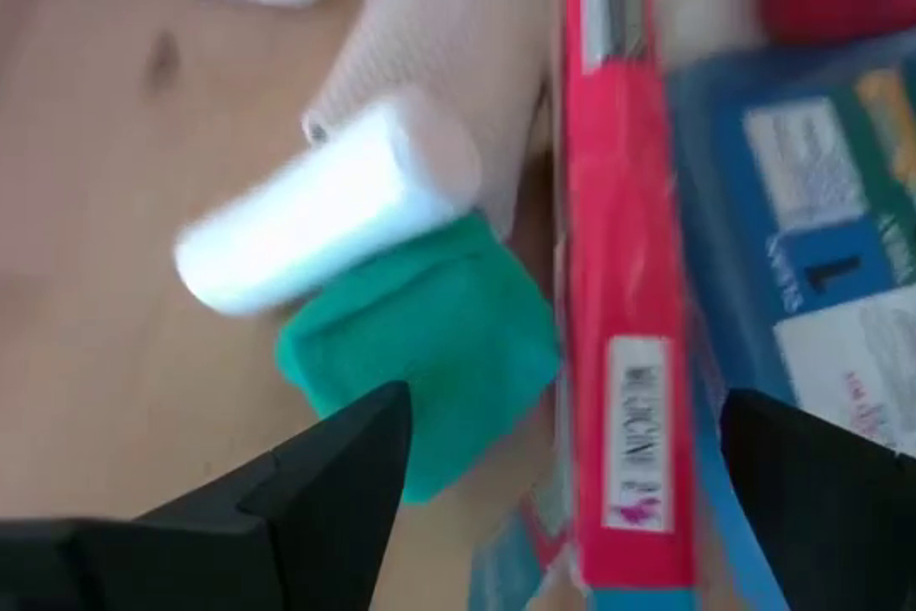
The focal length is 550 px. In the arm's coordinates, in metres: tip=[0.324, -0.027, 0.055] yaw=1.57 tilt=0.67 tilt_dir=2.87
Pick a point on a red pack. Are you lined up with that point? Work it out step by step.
Red pack: pixel (623, 306)
Spot straight below the gripper: (567, 406)
Gap right in the image ≈ 0.004 m
Gap up in the image ≈ 0.015 m
Image right, in the arm's axes = (cos(yaw), sin(yaw)) = (cos(1.57), sin(1.57)) = (0.001, 1.000)
Image up, in the arm's axes = (-sin(yaw), cos(yaw)) = (-1.000, 0.001)
Move = gap right * image right + gap up * image up = 0.004 * (0.001, 1.000) + 0.015 * (-1.000, 0.001) = (-0.015, 0.004) m
New position = tip + move = (0.324, -0.027) + (-0.015, 0.004) = (0.309, -0.023) m
Distance to move = sqrt((-0.015)^2 + 0.004^2) = 0.016 m
Lined up (within 0.02 m)? 0.016 < 0.02, so yes
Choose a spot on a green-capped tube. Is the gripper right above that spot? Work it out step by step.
Green-capped tube: pixel (421, 347)
Spot straight below the gripper: (567, 406)
Gap right in the image ≈ -0.029 m
Gap up in the image ≈ 0.012 m
Image right, in the arm's axes = (cos(yaw), sin(yaw)) = (cos(1.57), sin(1.57)) = (0.001, 1.000)
Image up, in the arm's axes = (-sin(yaw), cos(yaw)) = (-1.000, 0.001)
Move = gap right * image right + gap up * image up = -0.029 * (0.001, 1.000) + 0.012 * (-1.000, 0.001) = (-0.012, -0.029) m
New position = tip + move = (0.324, -0.027) + (-0.012, -0.029) = (0.312, -0.056) m
Distance to move = sqrt((-0.012)^2 + (-0.029)^2) = 0.031 m
Lined up (within 0.02 m)? 0.031 >= 0.02, so no
